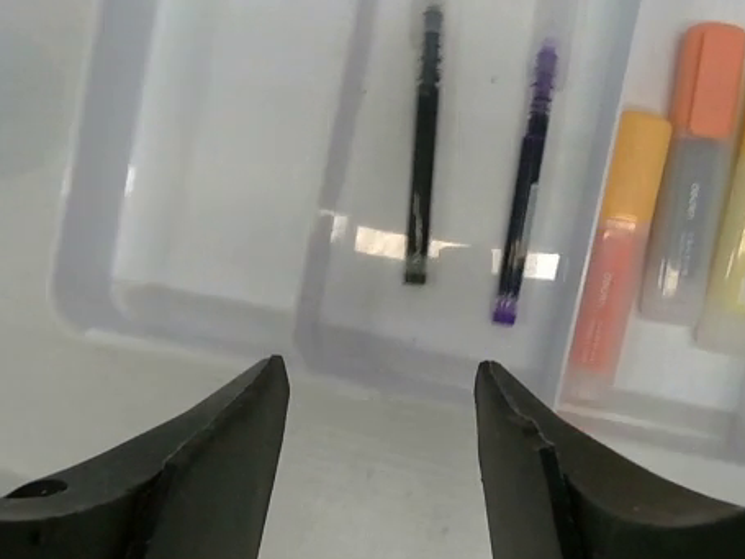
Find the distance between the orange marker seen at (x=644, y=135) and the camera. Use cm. 24.3
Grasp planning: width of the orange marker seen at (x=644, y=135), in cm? 2.2
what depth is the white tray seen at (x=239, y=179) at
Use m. 0.276
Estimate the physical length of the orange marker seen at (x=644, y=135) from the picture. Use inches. 4.4
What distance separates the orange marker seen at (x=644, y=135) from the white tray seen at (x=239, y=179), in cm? 16.6
